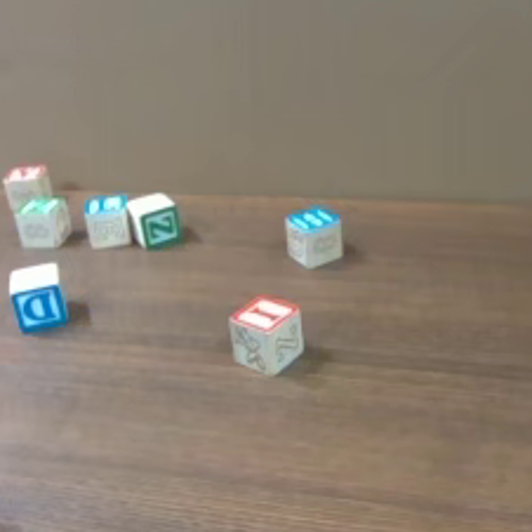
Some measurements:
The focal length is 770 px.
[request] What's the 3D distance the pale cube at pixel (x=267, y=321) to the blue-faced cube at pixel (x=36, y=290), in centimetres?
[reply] 16.0cm.
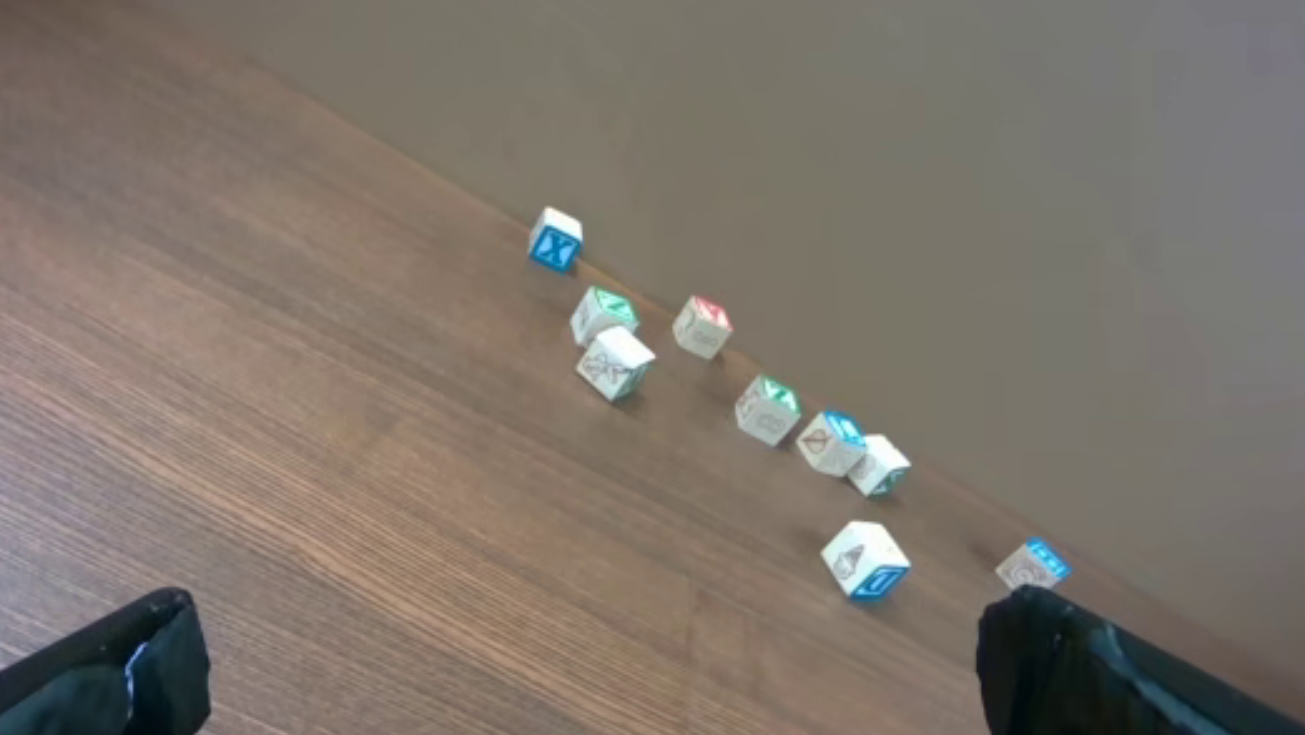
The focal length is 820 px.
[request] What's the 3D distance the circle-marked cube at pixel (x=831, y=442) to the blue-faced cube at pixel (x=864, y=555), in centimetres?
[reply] 11.2cm.
